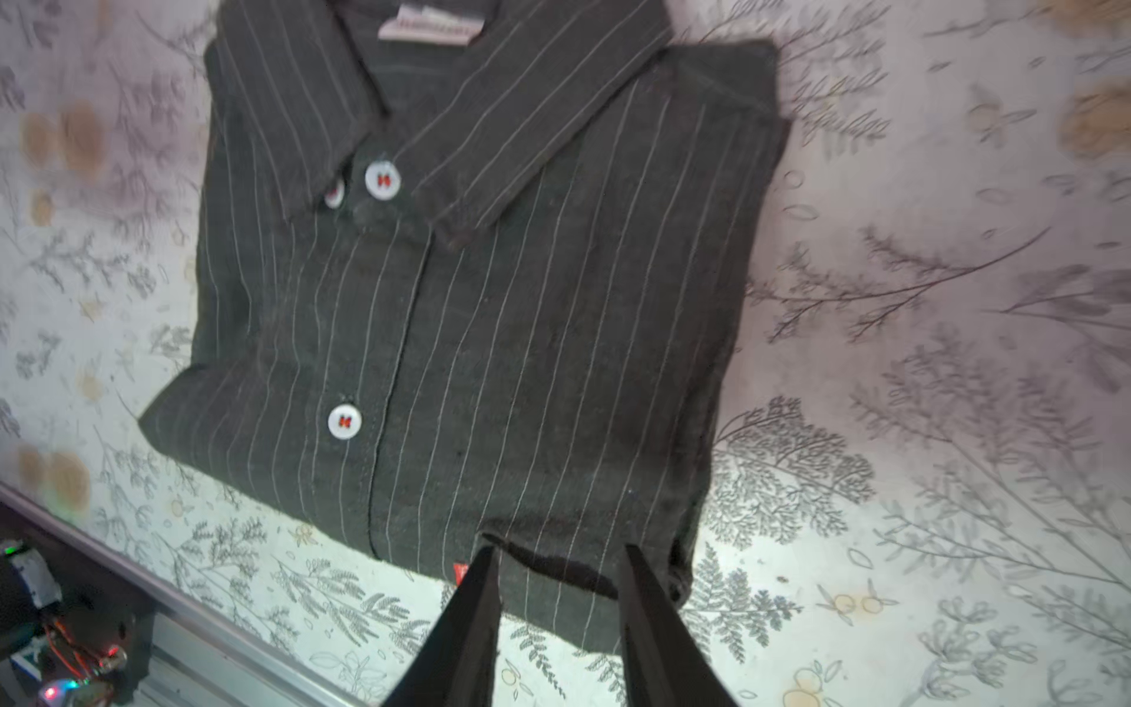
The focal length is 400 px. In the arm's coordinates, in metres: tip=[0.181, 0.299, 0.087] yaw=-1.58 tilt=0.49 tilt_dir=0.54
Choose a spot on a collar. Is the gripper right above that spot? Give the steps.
Collar: at (473, 138)
Where the gripper would land: (590, 491)
Offset right in the picture ≈ -0.037 m
Offset up in the picture ≈ 0.113 m
Picture right, in the arm's axes = (cos(yaw), sin(yaw)) = (cos(-1.58), sin(-1.58)) = (-0.009, -1.000)
Picture up, in the arm's axes = (-sin(yaw), cos(yaw)) = (1.000, -0.009)
Move = offset right × picture right + offset up × picture up = -0.037 × (-0.009, -1.000) + 0.113 × (1.000, -0.009) = (0.113, 0.036) m
Goal = tip + move = (0.181, 0.299) + (0.113, 0.036) = (0.294, 0.335) m
Distance to move = √(0.113² + 0.036²) = 0.119 m
Lined up (within 0.02 m)? 0.119 ≥ 0.02, so no
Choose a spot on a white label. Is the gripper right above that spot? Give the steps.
White label: at (422, 23)
Where the gripper would land: (590, 491)
Offset right in the picture ≈ -0.060 m
Offset up in the picture ≈ 0.156 m
Picture right, in the arm's axes = (cos(yaw), sin(yaw)) = (cos(-1.58), sin(-1.58)) = (-0.009, -1.000)
Picture up, in the arm's axes = (-sin(yaw), cos(yaw)) = (1.000, -0.009)
Move = offset right × picture right + offset up × picture up = -0.060 × (-0.009, -1.000) + 0.156 × (1.000, -0.009) = (0.157, 0.059) m
Goal = tip + move = (0.181, 0.299) + (0.157, 0.059) = (0.338, 0.358) m
Distance to move = √(0.157² + 0.059²) = 0.168 m
Lined up (within 0.02 m)? 0.168 ≥ 0.02, so no
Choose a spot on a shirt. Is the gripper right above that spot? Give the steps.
Shirt: at (512, 305)
Where the gripper would land: (590, 491)
Offset right in the picture ≈ -0.027 m
Offset up in the picture ≈ 0.061 m
Picture right, in the arm's axes = (cos(yaw), sin(yaw)) = (cos(-1.58), sin(-1.58)) = (-0.009, -1.000)
Picture up, in the arm's axes = (-sin(yaw), cos(yaw)) = (1.000, -0.009)
Move = offset right × picture right + offset up × picture up = -0.027 × (-0.009, -1.000) + 0.061 × (1.000, -0.009) = (0.061, 0.026) m
Goal = tip + move = (0.181, 0.299) + (0.061, 0.026) = (0.242, 0.325) m
Distance to move = √(0.061² + 0.026²) = 0.066 m
Lined up (within 0.02 m)? 0.066 ≥ 0.02, so no
